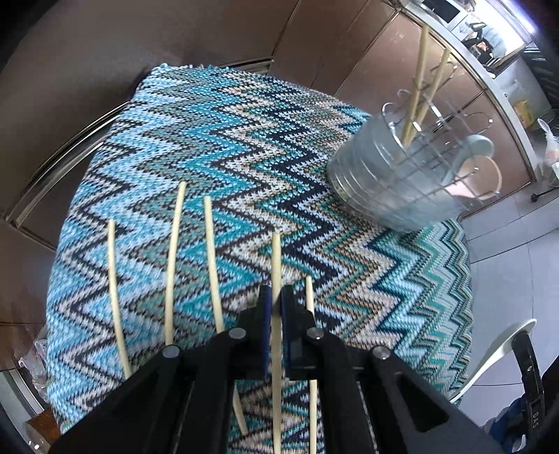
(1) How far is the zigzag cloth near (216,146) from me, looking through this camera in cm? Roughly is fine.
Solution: 18 centimetres
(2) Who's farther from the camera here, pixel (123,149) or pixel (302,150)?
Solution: pixel (302,150)
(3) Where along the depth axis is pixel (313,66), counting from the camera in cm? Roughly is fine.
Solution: 50 centimetres
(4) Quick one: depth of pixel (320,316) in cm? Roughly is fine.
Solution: 16 centimetres
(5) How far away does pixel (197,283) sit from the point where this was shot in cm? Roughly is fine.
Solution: 14 centimetres
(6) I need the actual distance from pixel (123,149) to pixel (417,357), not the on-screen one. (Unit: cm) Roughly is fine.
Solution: 39 centimetres
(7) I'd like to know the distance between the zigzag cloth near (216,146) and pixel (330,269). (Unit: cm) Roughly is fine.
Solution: 15 centimetres
